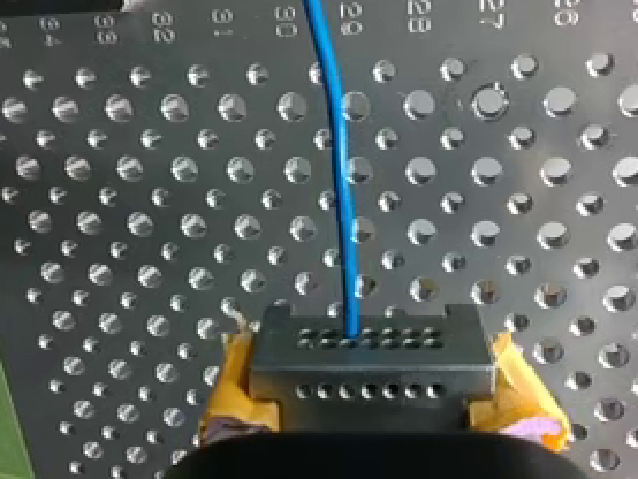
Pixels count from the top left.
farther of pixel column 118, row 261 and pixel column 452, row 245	pixel column 118, row 261
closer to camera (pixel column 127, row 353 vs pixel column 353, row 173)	pixel column 353, row 173
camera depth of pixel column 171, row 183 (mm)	240
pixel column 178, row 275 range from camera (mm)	252
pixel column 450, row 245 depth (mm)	219
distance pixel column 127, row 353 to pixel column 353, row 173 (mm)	118
